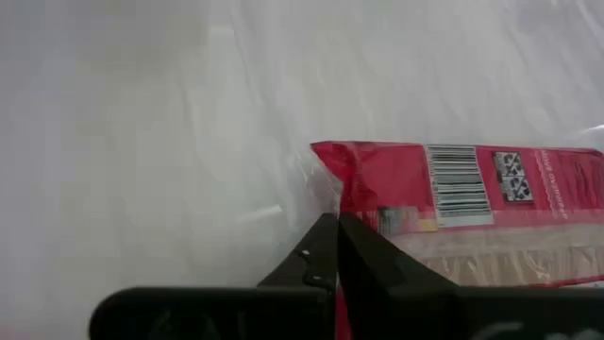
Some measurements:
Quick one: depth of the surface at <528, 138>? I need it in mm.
169mm
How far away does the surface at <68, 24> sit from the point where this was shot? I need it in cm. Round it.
13cm
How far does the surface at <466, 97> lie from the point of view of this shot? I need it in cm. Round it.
17cm
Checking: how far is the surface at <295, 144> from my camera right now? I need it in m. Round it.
0.14m
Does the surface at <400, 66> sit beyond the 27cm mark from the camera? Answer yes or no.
no
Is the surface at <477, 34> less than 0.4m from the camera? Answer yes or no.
yes
